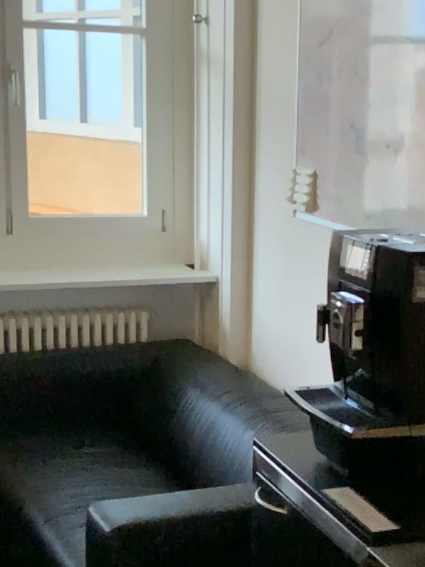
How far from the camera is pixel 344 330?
2122 mm

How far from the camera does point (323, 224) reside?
3431mm

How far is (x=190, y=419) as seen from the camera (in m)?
3.49

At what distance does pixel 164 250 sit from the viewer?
15.0 feet

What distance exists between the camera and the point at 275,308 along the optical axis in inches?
153

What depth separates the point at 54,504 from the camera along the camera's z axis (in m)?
3.28

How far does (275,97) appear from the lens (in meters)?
3.79

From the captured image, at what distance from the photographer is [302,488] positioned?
2186 mm
